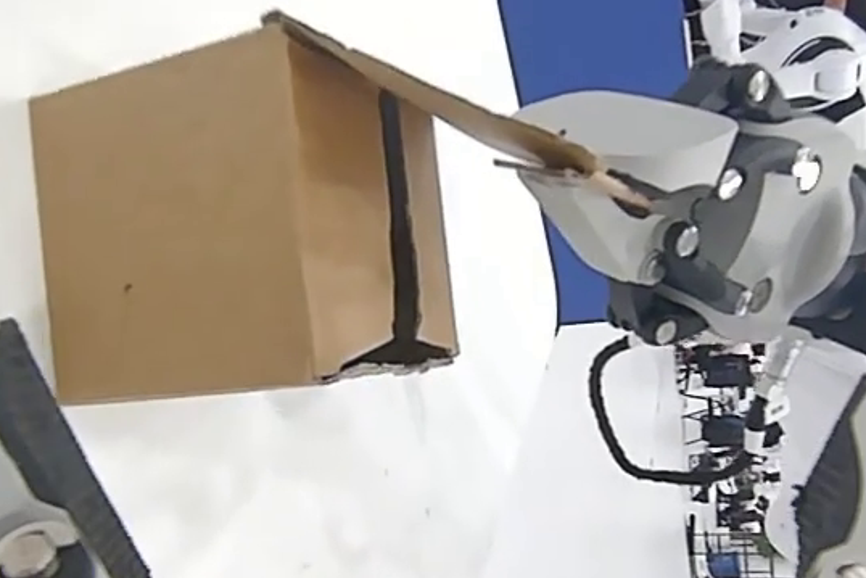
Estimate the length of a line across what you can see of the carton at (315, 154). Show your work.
Physical size ≈ 8.0 cm
Edges: (303, 25), (337, 381)
Size in pixels = √((337 - 303)² + (381 - 25)²) = 358 px
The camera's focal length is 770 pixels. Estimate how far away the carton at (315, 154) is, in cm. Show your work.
Depth = focal length × physical size / size in pixels = 770 × 8.0 / 358 = 17.2 cm
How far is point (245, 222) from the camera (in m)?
0.173
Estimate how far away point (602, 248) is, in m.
0.208
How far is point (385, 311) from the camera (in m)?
0.198
